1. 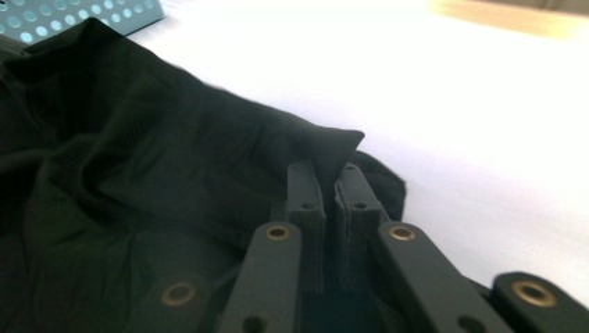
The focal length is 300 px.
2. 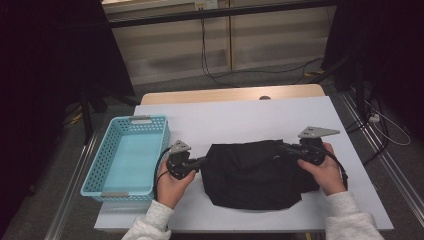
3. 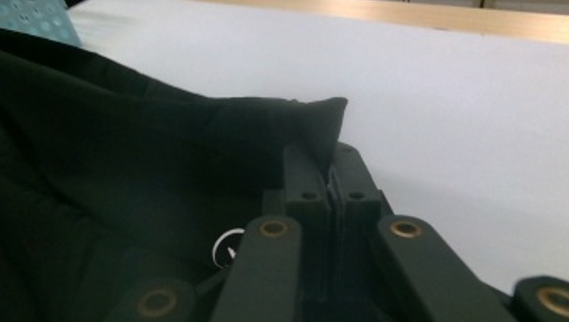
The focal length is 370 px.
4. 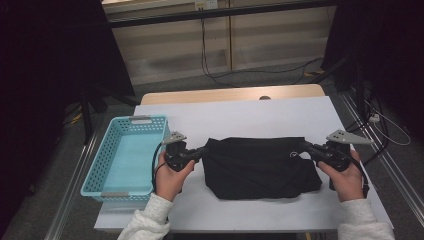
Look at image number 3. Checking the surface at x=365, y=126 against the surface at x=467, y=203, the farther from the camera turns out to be the surface at x=365, y=126.
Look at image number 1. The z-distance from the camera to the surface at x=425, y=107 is 8.8 inches.
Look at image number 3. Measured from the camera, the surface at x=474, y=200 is 7.9 inches away.
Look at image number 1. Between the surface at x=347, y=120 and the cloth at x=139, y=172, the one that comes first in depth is the cloth at x=139, y=172.
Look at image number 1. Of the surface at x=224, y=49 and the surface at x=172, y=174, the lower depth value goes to the surface at x=172, y=174.
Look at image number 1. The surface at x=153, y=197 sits 6.7 inches from the camera.
